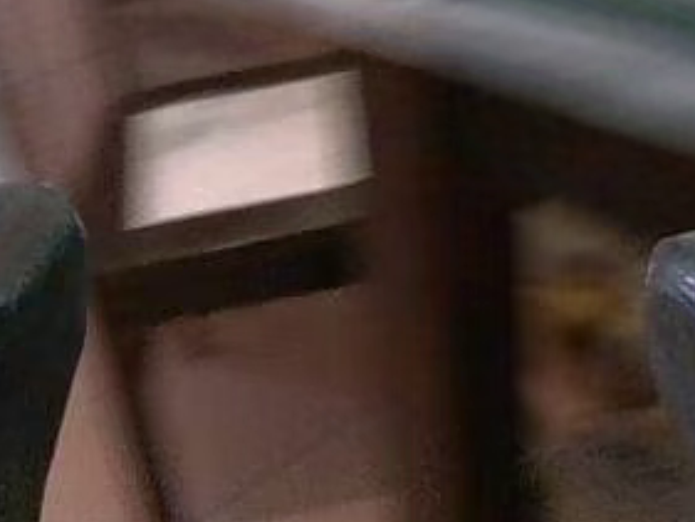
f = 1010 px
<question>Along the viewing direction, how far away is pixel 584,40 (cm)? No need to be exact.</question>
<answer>Approximately 33 centimeters</answer>
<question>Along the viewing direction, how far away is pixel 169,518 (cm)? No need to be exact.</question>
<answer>Approximately 98 centimeters</answer>
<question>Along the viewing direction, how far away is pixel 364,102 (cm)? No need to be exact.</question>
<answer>Approximately 46 centimeters</answer>
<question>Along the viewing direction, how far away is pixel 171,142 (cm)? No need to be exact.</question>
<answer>Approximately 95 centimeters</answer>
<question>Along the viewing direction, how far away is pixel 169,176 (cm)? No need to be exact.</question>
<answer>Approximately 90 centimeters</answer>
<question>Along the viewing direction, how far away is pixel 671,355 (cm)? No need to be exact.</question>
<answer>Approximately 10 centimeters</answer>
